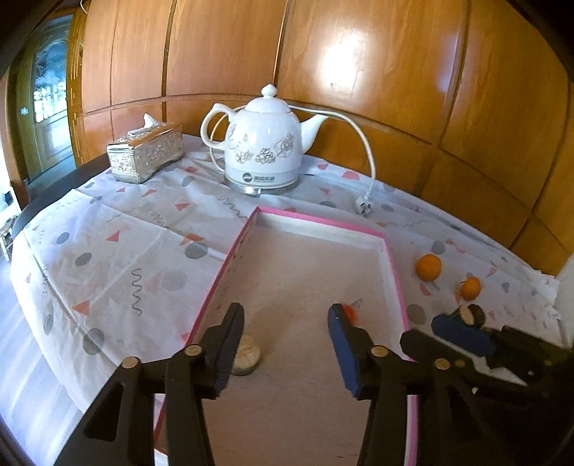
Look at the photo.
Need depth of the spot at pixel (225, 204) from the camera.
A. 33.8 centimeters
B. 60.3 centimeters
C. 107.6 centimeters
A
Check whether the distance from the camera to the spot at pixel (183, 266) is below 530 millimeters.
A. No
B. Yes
B
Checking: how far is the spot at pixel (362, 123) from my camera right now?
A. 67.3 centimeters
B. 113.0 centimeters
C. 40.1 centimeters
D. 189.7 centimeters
C
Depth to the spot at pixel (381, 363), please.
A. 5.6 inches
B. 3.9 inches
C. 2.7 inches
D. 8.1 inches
C
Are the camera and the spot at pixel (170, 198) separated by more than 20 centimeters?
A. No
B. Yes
B
